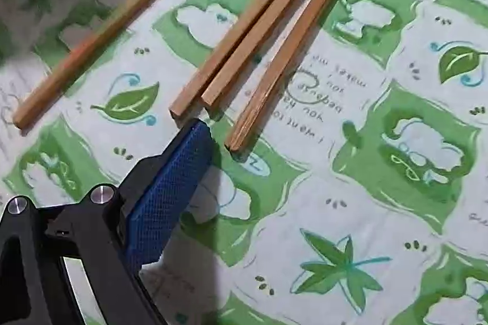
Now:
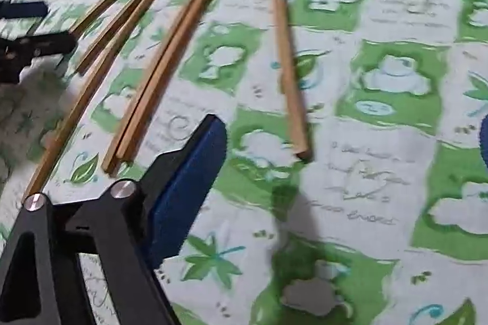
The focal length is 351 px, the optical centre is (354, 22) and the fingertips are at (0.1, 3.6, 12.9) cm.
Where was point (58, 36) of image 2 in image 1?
out of view
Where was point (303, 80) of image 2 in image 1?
[466, 75]
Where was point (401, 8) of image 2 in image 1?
out of view
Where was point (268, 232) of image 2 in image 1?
[422, 243]
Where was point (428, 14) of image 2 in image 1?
out of view
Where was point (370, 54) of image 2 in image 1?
out of view
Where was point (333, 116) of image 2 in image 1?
out of view
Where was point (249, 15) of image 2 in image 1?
out of view
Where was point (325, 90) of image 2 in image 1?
out of view
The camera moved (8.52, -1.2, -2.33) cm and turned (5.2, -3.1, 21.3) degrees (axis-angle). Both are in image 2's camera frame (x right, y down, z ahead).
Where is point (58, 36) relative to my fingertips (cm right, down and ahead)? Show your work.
Match in image 1: out of view, so can't triangulate
Depth: about 19.6 cm
Right of the camera: about -22.6 cm
Down from the camera: about 1.1 cm
Offset = (right, down, depth) - fingertips = (-22.6, 1.1, 19.6) - (0.1, 3.6, 12.9) = (-22.7, -2.5, 6.7) cm
Would closing now pinch that exact spot? no
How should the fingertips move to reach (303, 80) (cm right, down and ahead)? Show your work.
Match in image 1: (466, 75)
Lens distortion: small
With the camera's turn undone = (466, 75) rotated by (-5.2, 3.1, -21.3) degrees = (507, 59)
Parallax in x = 507 - 303 = 204 px
Pixels from centre = 507 - 354 = 153 px
Depth = (focal length * move right - pixels from centre * move ahead) / parallax = (351 * 8.52 - 153 * (-2.33)) / 204 = (2990.52 - (-356.49)) / 204 = 3347.01 / 204 = 16.4 cm
Right of the camera = (x - centre x) * depth / focal length = (303 - 354) * 16.4 / 351 = -2.4 cm
Down from the camera = (y - centre y) * depth / focal length = (80 - 22) * 16.4 / 351 = 2.7 cm
Offset = (right, down, depth) - fingertips = (-2.4, 2.7, 16.4) - (0.1, 3.6, 12.9) = (-2.5, -0.9, 3.5) cm
Would closing now pinch that exact spot? no
